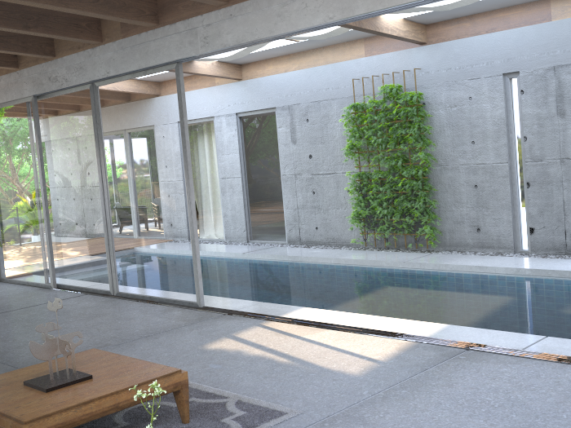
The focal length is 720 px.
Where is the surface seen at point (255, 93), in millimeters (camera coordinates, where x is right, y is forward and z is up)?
(-540, 13251, 2211)

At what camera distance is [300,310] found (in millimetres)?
7604

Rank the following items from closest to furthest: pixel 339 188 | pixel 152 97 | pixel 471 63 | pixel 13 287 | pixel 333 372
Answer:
pixel 333 372 → pixel 152 97 → pixel 471 63 → pixel 13 287 → pixel 339 188

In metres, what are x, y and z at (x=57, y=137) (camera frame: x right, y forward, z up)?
(-3.12, 10.13, 1.06)

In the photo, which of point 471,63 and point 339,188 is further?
point 339,188

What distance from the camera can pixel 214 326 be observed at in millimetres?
7223

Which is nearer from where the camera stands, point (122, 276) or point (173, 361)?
point (173, 361)

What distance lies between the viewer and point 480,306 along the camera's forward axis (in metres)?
7.27

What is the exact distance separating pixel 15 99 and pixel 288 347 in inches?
260

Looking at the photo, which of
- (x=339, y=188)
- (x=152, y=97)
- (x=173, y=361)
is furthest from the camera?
(x=339, y=188)

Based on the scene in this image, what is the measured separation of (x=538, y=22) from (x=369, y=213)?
12.6 feet

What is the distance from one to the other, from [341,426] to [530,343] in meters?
2.06

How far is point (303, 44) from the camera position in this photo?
11843 millimetres

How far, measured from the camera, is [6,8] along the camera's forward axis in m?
7.94

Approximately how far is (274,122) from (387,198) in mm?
3010

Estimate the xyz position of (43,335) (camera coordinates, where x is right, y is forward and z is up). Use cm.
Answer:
(-152, 471, -77)

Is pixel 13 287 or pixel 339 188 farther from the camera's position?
pixel 339 188

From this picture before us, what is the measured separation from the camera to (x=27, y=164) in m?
10.7

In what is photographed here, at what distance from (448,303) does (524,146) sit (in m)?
3.13

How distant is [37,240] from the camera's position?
10.7m

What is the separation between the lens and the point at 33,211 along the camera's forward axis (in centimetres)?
1073

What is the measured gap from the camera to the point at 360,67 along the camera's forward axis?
11.4m

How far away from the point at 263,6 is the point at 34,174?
5293 mm
